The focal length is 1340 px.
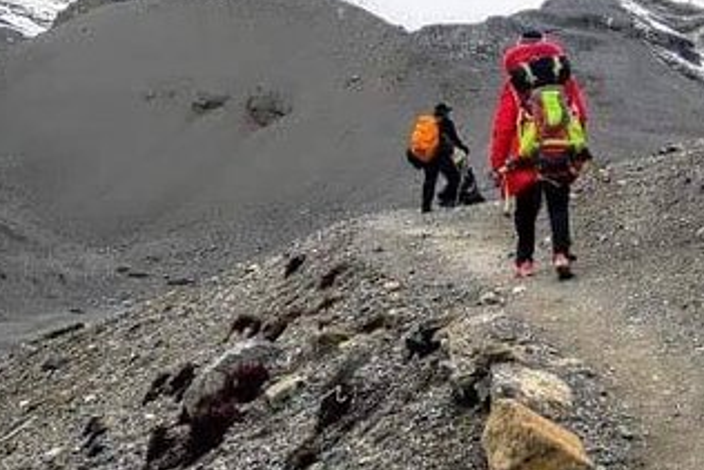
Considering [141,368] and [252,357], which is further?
[141,368]

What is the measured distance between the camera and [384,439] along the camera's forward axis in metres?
14.1

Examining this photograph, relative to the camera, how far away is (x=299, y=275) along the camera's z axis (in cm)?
2736

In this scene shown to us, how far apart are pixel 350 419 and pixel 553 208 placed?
5643 mm

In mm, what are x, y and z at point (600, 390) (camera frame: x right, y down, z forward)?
(2520, 1582, 13603)

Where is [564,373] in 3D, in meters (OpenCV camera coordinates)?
(2.23, 1.45, 14.06)

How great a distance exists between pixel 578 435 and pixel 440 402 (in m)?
2.23

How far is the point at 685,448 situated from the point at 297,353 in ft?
27.2

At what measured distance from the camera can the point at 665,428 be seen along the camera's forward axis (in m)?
12.5

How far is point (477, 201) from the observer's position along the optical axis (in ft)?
116

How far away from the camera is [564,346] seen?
50.6 ft

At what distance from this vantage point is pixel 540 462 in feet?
38.4

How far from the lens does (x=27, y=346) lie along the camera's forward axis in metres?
37.3

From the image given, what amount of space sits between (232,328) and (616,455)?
47.1 feet

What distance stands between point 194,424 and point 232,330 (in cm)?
665

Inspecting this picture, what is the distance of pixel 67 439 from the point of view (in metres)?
23.0

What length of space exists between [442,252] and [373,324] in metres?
5.75

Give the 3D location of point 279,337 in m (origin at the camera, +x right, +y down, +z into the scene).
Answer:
(-1.15, 1.63, 21.47)

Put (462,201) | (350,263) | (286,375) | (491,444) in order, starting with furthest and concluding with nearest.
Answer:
(462,201) > (350,263) > (286,375) > (491,444)

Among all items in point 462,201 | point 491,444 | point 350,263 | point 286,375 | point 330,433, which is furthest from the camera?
point 462,201

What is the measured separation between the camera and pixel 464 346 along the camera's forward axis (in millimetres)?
15317

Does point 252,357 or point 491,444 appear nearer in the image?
point 491,444

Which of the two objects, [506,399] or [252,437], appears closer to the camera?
[506,399]
